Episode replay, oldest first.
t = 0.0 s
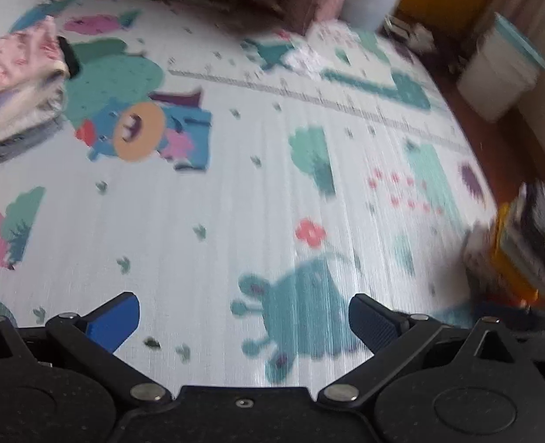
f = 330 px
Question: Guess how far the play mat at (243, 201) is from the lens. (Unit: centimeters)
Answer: 58.4

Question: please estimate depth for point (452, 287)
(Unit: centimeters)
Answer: 64.1

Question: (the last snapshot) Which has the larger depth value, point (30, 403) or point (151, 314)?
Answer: point (151, 314)

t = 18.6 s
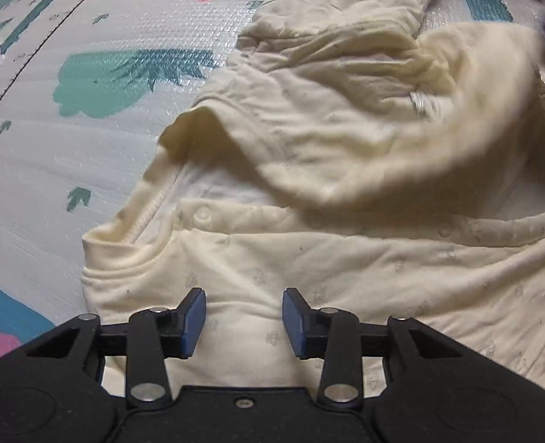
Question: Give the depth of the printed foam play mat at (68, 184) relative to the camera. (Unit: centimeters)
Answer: 23.2

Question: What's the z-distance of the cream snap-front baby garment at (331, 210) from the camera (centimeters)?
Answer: 17.2

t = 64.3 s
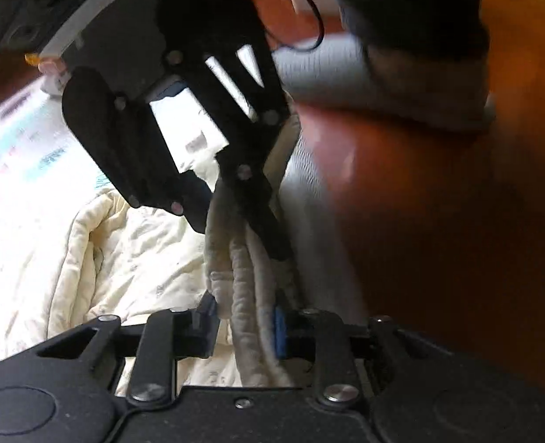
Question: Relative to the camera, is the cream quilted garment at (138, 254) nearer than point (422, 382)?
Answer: No

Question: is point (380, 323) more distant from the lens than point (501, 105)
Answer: No

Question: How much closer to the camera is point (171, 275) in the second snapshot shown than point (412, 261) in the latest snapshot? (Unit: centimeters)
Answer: 6.6

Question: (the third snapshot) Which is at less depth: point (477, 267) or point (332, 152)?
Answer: point (477, 267)

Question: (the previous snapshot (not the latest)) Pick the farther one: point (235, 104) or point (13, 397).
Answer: point (235, 104)

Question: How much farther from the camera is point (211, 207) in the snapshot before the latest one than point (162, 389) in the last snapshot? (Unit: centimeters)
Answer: 13.5

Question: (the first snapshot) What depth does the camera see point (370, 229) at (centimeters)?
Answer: 64.5

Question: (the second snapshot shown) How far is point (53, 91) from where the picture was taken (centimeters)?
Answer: 28.6

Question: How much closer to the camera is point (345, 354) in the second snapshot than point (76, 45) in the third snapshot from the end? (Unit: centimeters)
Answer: 60.7

